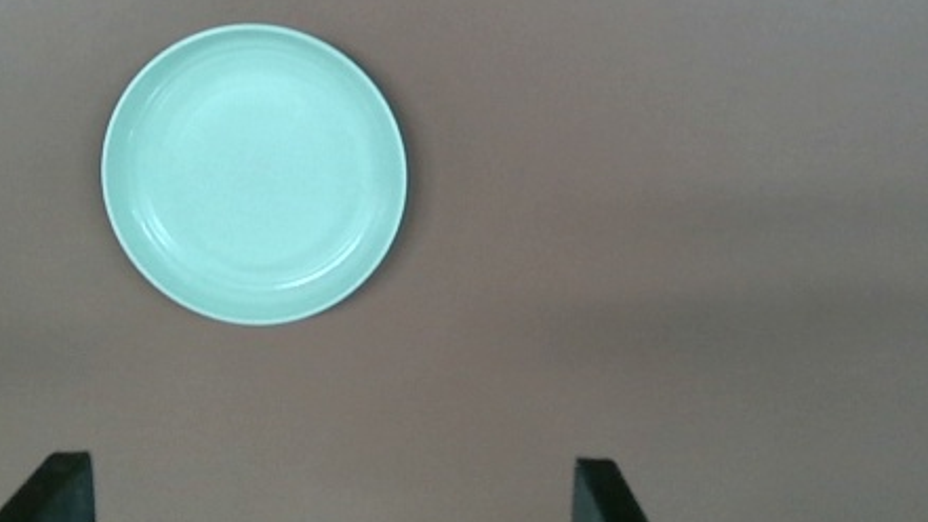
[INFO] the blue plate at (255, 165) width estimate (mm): 198
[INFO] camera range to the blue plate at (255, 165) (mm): 549
